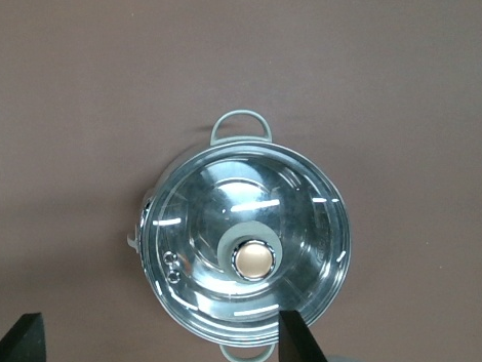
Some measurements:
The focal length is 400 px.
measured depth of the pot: 41.0 cm.
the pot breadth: 25.0 cm.
